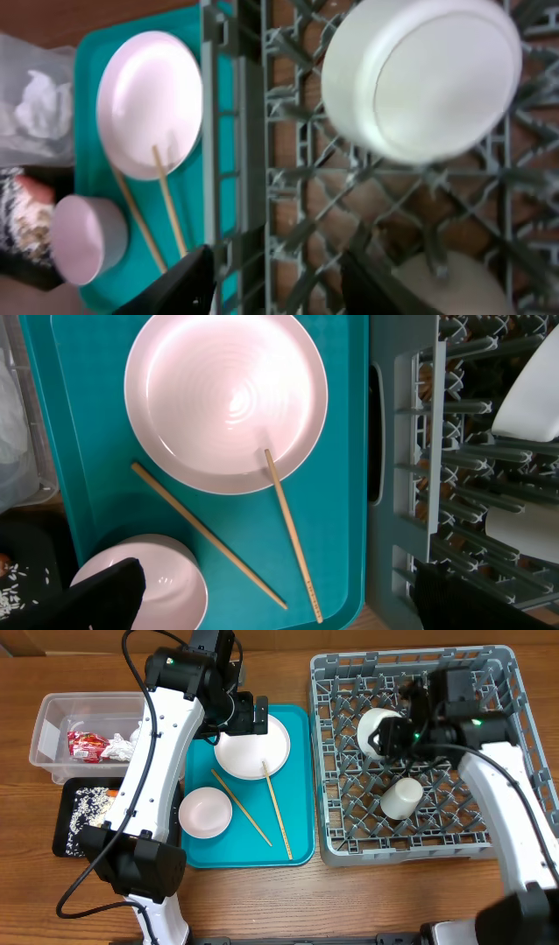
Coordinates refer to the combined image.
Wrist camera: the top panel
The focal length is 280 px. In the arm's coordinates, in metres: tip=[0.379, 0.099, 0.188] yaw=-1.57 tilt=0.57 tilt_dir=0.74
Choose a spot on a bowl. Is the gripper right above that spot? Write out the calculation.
Bowl: pixel (419, 74)
Where the gripper would land: (355, 190)
Error right in the picture ~ 0.047 m
Error up in the picture ~ 0.077 m
Picture right, in the arm's axes = (cos(yaw), sin(yaw)) = (cos(-1.57), sin(-1.57)) = (0.001, -1.000)
Picture up, in the arm's axes = (-sin(yaw), cos(yaw)) = (1.000, 0.001)
Move = error right * picture right + error up * picture up = 0.047 * (0.001, -1.000) + 0.077 * (1.000, 0.001) = (0.077, -0.047) m
New position = tip + move = (0.379, 0.099) + (0.077, -0.047) = (0.456, 0.052) m
Distance to move = sqrt(0.077**2 + (-0.047)**2) = 0.090 m
Lined up (within 0.02 m)? 0.090 >= 0.02, so no
